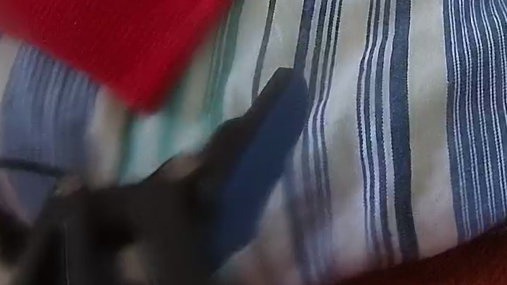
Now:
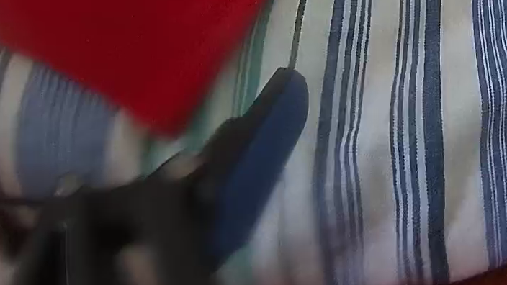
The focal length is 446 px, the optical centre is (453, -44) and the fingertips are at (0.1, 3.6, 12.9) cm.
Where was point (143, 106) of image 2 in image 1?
[124, 84]
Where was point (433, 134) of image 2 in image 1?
[398, 104]
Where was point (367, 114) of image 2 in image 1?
[336, 86]
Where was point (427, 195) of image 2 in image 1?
[393, 165]
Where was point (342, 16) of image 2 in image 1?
out of view
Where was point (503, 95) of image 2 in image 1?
[471, 68]
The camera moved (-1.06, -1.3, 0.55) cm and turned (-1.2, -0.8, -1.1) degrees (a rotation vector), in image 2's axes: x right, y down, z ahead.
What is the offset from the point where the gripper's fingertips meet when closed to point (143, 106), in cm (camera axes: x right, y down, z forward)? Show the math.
In image 1: (124, 84)
Lens distortion: too large to triangulate
Depth ≈ 13.2 cm
Right of the camera ≈ -11.8 cm
Down from the camera ≈ 5.7 cm
From the fingertips = (right, down, depth) - fingertips = (-11.8, 5.7, 13.2) - (0.1, 3.6, 12.9) = (-11.9, 2.1, 0.3) cm
Between the fingers? no
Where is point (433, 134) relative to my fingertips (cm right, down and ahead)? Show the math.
In image 1: (398, 104)
Lens distortion: significant, but it mostly cancels in the depth
With the camera's turn undone = (398, 104) rotated by (1.2, 0.8, 1.1) degrees = (402, 92)
Shift in y = 92 - 134 = -42 px
Pixels from centre = 92 - (-44) = 136 px
Depth = (focal length · move down - pixels from centre · move ahead) / shift = (446 · (-1.3) - 136 · 0.55) / (-42) = (-579.8 - 74.8) / (-42) = -654.6 / (-42) = 15.6 cm
Right of the camera ≈ -0.7 cm
Down from the camera ≈ 6.6 cm
From the fingertips = (right, down, depth) - fingertips = (-0.7, 6.6, 15.6) - (0.1, 3.6, 12.9) = (-0.8, 3.0, 2.7) cm
Between the fingers? no
